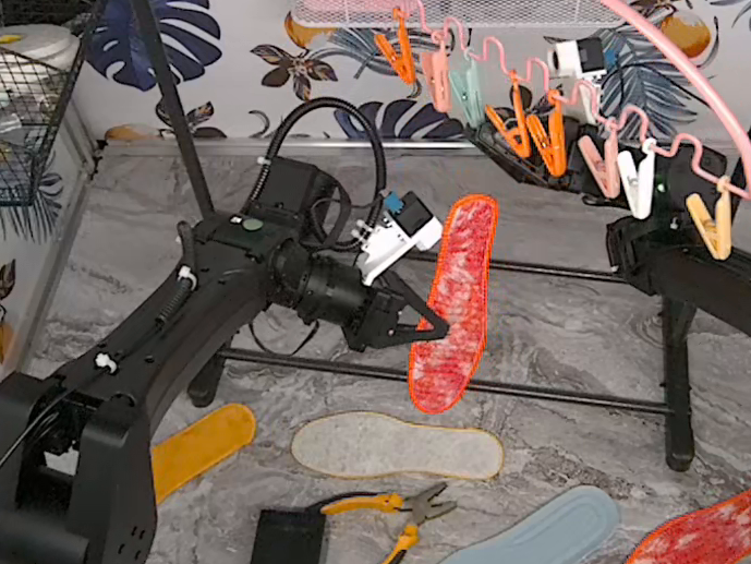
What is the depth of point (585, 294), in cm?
107.5
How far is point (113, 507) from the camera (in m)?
0.467
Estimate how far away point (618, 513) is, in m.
0.884
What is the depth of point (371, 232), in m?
0.752
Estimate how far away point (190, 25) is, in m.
1.112
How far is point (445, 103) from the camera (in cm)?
78.0
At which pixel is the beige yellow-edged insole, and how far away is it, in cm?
(343, 445), 93.0 cm
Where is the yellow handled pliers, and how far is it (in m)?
(424, 504), 0.884 m
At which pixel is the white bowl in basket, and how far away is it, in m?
(17, 67), 0.813 m
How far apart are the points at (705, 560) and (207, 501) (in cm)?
54.0
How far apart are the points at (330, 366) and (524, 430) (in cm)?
24.5
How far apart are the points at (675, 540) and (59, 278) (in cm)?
85.6
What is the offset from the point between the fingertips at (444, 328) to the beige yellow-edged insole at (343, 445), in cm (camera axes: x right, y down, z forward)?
-11.3, 14.7, 12.0
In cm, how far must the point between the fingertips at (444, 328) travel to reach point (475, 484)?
21.7
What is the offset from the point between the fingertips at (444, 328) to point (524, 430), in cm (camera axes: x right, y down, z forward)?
9.7, 13.4, 14.1
